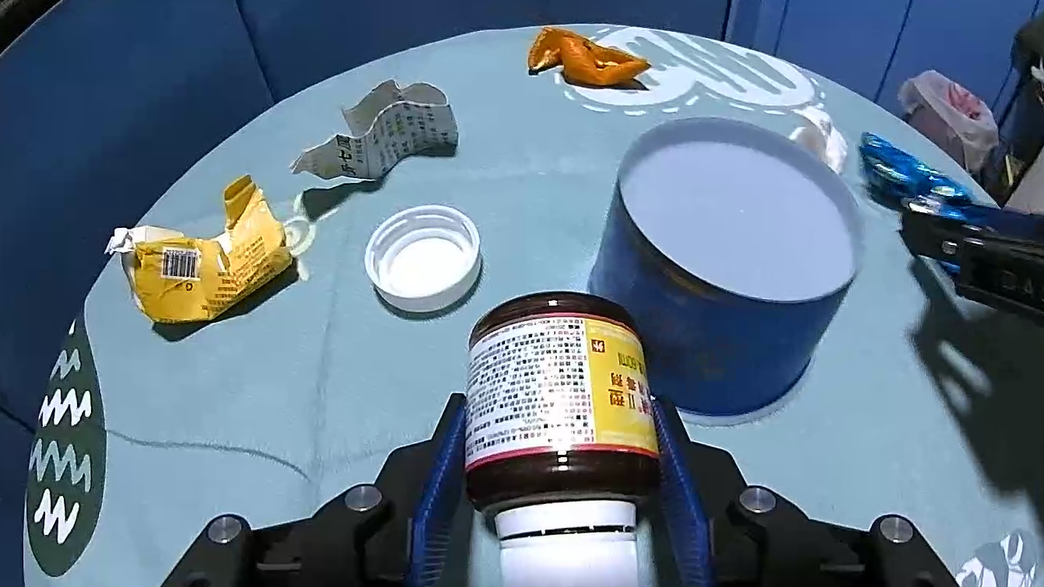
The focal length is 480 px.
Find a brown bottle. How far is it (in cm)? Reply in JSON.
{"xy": [559, 408], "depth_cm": 9.1}
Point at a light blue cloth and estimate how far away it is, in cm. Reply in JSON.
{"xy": [931, 408], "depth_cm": 13.3}
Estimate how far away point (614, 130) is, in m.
0.22
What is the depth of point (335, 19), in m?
0.33
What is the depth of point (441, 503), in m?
0.08
